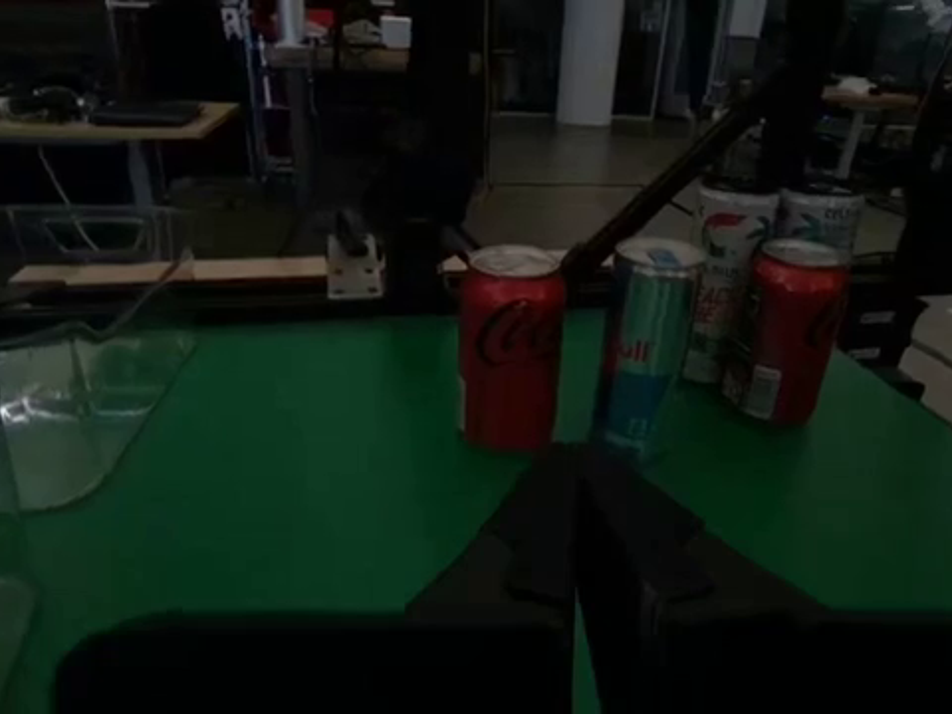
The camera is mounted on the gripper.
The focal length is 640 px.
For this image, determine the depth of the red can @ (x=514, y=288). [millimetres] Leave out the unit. 363
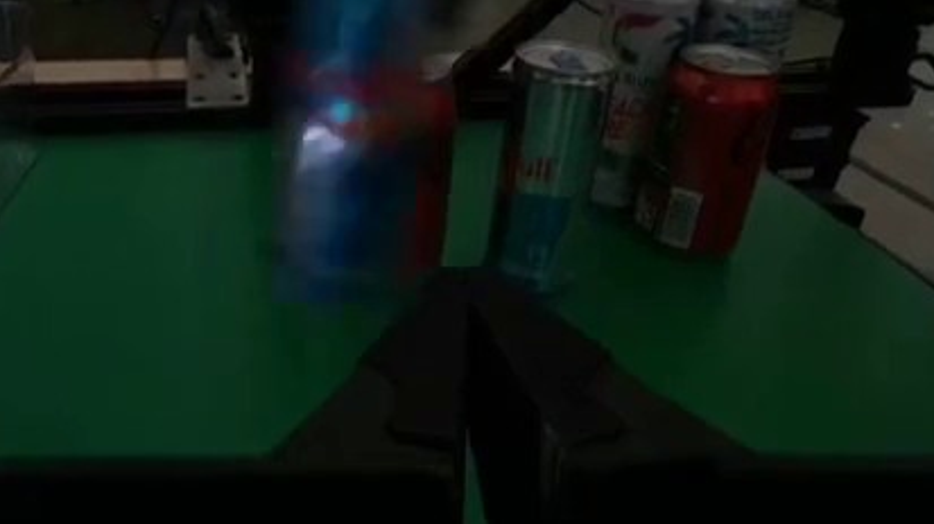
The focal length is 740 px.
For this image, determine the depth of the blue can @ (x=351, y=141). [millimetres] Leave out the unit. 230
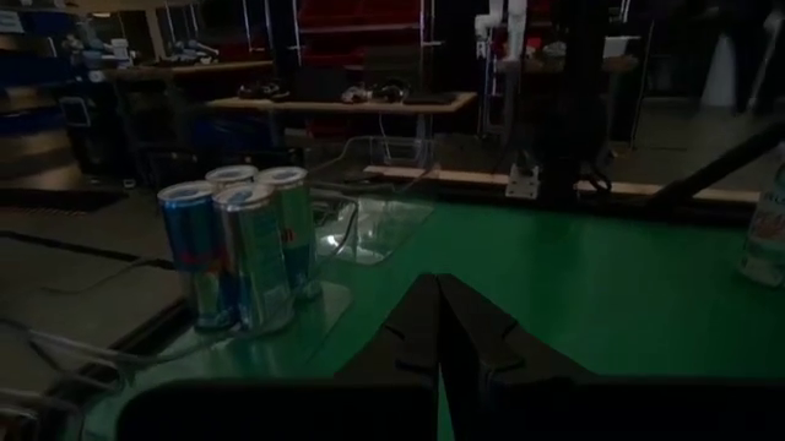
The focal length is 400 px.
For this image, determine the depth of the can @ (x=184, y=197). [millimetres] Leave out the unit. 342
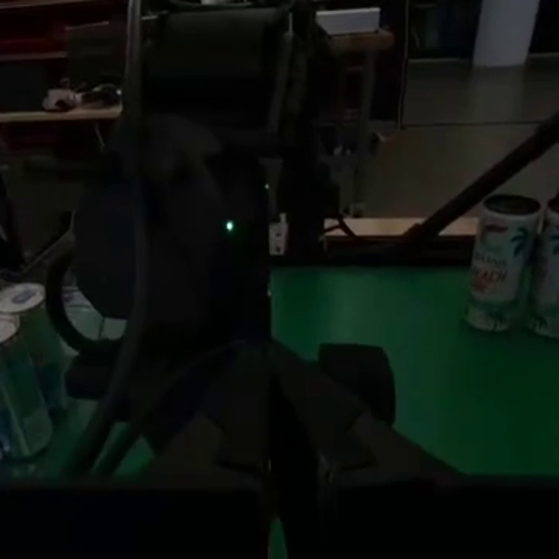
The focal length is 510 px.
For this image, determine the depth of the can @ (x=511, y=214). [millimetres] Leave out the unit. 528
